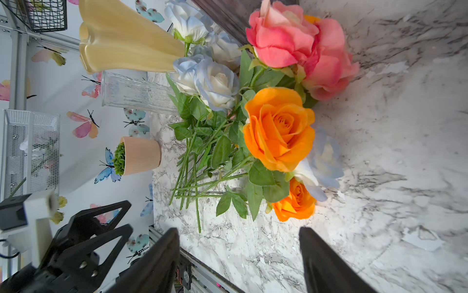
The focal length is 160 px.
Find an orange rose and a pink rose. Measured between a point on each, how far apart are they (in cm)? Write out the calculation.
Orange rose: pixel (278, 132), depth ≈ 15.2 cm
Pink rose: pixel (281, 34), depth ≈ 15.7 cm
Offset across the image ≈ 8.8 cm
Depth offset = 15.7 - 15.2 = 0.5 cm
Total distance = √(offset across the image² + depth offset²) = √(8.8² + 0.5²) = 8.8 cm
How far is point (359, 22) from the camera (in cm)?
18.5
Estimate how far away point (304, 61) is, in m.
0.174
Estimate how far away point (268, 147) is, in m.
0.148
